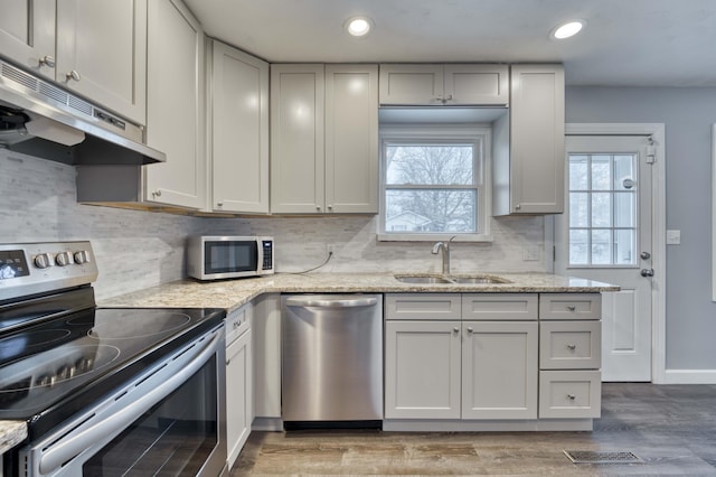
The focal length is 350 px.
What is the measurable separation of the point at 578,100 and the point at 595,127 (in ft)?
0.80

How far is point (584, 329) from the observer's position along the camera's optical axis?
6.61 feet

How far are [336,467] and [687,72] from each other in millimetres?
3480

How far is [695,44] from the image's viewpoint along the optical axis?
7.08 ft

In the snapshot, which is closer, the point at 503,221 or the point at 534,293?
the point at 534,293

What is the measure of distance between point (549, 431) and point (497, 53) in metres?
2.33

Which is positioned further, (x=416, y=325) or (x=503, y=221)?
(x=503, y=221)

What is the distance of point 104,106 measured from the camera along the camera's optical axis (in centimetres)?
122

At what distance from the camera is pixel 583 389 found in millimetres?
2021

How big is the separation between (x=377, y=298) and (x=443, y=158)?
1.35 meters

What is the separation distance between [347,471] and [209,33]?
2.48 m

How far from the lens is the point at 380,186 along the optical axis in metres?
2.73

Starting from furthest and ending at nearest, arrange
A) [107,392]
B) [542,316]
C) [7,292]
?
[542,316], [7,292], [107,392]

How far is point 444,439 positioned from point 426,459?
8.9 inches

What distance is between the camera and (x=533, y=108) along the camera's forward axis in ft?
7.64

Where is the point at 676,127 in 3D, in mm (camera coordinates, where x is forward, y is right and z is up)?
(2740, 2482, 868)

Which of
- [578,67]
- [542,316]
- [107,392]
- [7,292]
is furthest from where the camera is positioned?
[578,67]

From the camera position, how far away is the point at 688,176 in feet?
8.97

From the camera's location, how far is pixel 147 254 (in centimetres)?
192

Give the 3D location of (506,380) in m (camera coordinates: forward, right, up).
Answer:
(2.02, 0.85, -0.81)

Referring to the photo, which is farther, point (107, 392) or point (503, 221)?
point (503, 221)

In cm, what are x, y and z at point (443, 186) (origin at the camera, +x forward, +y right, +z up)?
(275, 67, 41)

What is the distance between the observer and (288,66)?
2.33 meters
